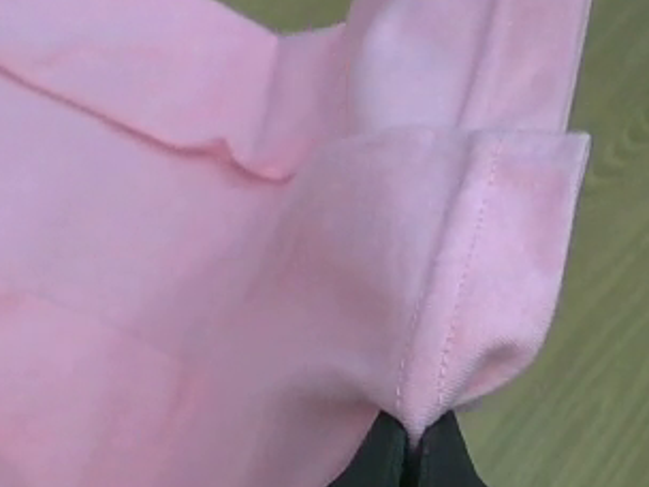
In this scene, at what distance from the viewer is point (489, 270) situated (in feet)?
0.472

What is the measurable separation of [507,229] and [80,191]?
0.215 metres

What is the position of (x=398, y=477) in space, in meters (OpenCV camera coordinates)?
(0.009, 0.030, 0.107)

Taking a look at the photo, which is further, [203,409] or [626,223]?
[626,223]

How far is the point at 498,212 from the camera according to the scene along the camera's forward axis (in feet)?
0.491

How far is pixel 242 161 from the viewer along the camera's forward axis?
1.178 ft

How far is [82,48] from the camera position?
353 mm

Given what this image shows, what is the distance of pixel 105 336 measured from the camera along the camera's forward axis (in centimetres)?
30.7

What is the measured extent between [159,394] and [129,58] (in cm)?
14.0

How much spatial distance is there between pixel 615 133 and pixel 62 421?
1.073 ft

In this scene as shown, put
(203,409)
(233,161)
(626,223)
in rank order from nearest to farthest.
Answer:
(203,409)
(233,161)
(626,223)

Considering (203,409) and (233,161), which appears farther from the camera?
(233,161)

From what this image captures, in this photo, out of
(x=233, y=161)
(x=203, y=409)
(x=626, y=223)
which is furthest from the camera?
(x=626, y=223)

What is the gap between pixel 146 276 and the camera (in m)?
0.322

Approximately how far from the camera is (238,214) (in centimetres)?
34.8

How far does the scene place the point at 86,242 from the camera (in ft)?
1.046

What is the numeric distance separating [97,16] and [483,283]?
0.877 feet

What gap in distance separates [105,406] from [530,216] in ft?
0.632

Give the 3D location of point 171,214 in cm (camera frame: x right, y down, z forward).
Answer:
(-5.7, -1.0, 33.6)

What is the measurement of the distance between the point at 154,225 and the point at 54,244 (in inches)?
1.45

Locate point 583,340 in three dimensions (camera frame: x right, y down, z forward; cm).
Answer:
(12.4, 4.6, 38.7)

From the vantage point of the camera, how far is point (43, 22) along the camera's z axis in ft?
1.152

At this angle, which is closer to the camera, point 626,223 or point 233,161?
point 233,161
